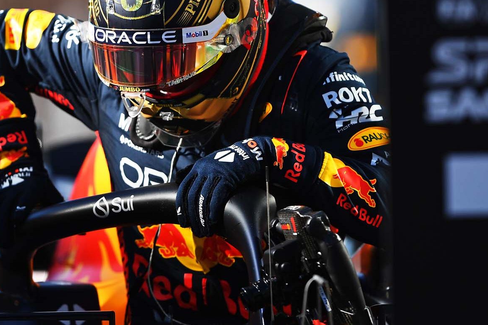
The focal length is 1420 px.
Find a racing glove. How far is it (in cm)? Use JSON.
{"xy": [214, 184], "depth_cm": 165.2}
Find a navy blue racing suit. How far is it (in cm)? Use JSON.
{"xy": [272, 108], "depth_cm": 197.4}
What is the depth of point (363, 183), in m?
1.82
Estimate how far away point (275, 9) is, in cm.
202.8
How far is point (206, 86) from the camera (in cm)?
188.3
